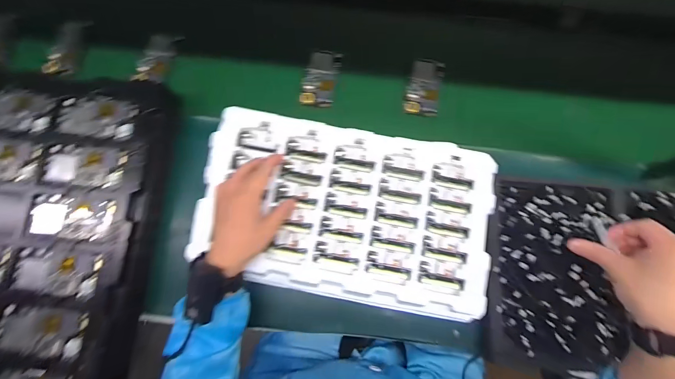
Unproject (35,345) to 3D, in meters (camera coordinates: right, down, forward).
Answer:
(-0.433, 0.224, 0.448)

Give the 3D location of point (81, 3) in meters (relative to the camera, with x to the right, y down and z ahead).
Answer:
(-0.515, -0.374, 0.629)

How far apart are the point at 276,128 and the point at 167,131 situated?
0.640ft

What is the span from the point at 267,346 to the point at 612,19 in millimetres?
1000

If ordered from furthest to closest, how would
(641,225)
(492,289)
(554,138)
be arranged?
(554,138)
(492,289)
(641,225)

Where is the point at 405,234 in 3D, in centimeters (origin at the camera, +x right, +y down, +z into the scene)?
(10.1, 6.7, 46.8)

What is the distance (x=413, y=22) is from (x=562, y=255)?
47.8 cm

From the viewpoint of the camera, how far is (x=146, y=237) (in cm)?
50.6

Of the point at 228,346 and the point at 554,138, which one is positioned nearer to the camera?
the point at 228,346

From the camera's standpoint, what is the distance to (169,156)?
54.2cm

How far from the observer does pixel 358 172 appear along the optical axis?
0.495 m

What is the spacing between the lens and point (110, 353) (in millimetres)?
456

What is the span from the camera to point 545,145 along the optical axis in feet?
1.932

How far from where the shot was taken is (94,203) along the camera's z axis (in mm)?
485

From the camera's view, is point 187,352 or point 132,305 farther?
point 132,305

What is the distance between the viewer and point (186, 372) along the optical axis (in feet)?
1.309

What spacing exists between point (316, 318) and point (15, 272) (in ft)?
1.508

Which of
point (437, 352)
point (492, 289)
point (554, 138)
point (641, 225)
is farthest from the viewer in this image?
point (437, 352)

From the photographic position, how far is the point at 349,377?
1.516 feet

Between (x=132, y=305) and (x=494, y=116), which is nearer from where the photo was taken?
(x=132, y=305)

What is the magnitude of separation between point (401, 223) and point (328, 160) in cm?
14.6

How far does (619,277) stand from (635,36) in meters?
0.580

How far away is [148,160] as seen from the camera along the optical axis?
503 mm
